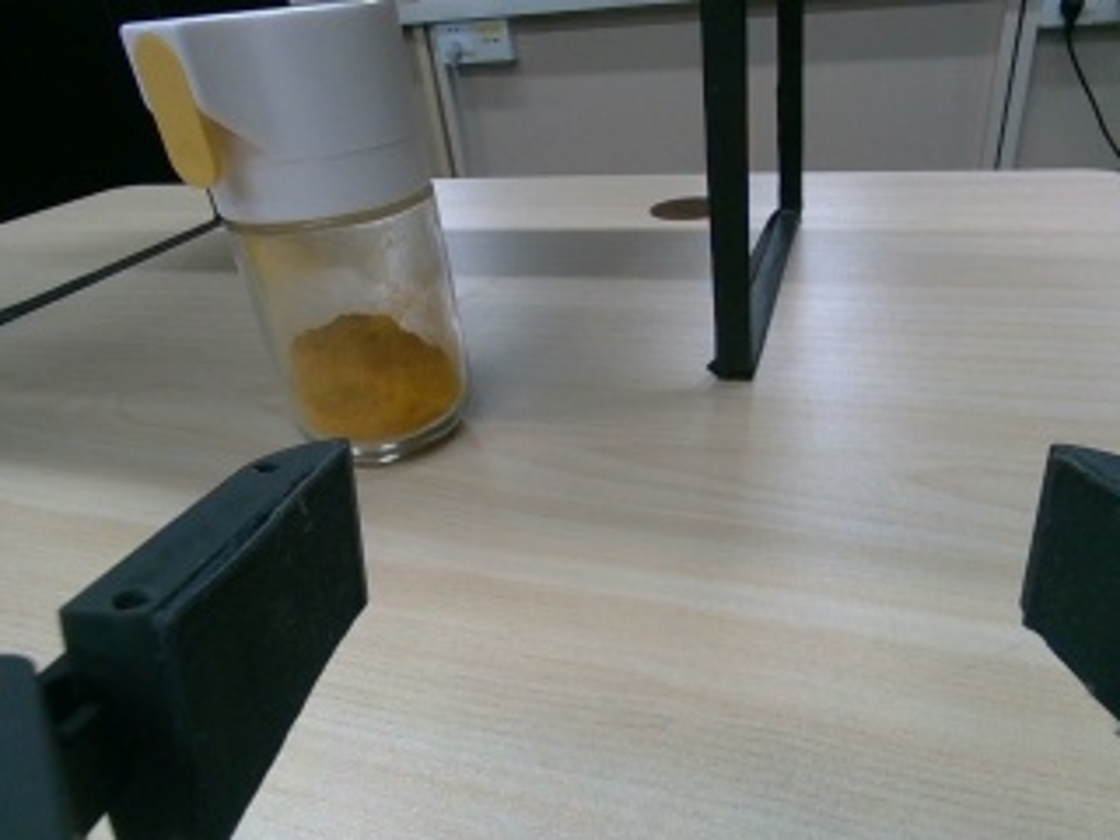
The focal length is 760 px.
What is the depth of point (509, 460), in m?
0.29
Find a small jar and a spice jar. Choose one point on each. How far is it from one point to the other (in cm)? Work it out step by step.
Small jar: at (348, 274), depth ≈ 26.4 cm
Spice jar: at (278, 85), depth ≈ 23.1 cm
Gap across the image ≈ 5.3 cm
Depth gap = 26.4 − 23.1 = 3.3 cm
Distance = √(gap across the image² + depth gap²) = √(5.3² + 3.3²) = 6.2 cm
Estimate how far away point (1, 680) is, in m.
0.06
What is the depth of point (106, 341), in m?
0.42
